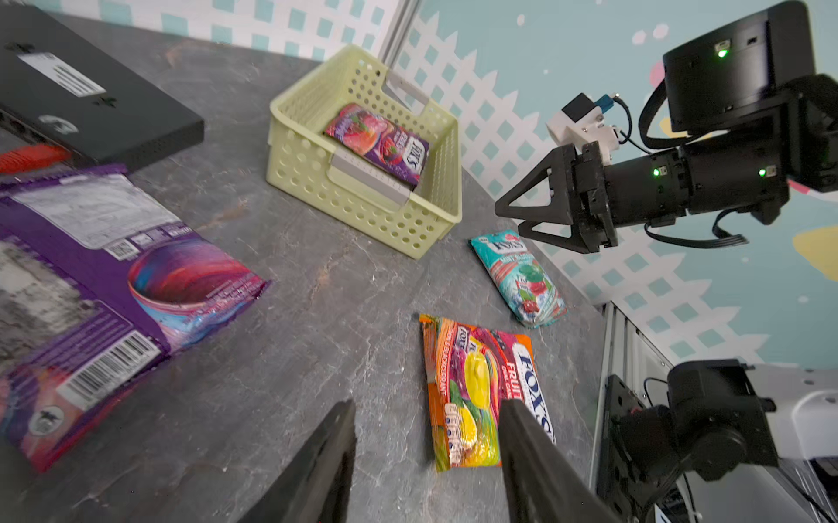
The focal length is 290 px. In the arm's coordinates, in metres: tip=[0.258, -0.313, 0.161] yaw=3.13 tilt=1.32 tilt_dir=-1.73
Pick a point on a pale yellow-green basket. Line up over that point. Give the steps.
Pale yellow-green basket: pixel (358, 208)
Where the gripper would land: (305, 499)
Error right in the picture ≈ -0.021 m, after correcting for the viewing angle (in raw pixels, the point is right of the landing spot)
Error up in the picture ≈ 0.225 m
Picture right, in the arm's axes = (cos(yaw), sin(yaw)) = (cos(3.13), sin(3.13)) = (-1.000, 0.012)
Picture up, in the arm's axes = (-sin(yaw), cos(yaw)) = (-0.012, -1.000)
Move = error right × picture right + error up × picture up = -0.021 × (-1.000, 0.012) + 0.225 × (-0.012, -1.000) = (0.018, -0.225) m
New position = tip + move = (0.258, -0.313) + (0.018, -0.225) = (0.276, -0.538) m
Length of the move = √(0.018² + (-0.225)²) = 0.226 m
Already lined up (within 0.02 m)? 0.226 ≥ 0.02, so no
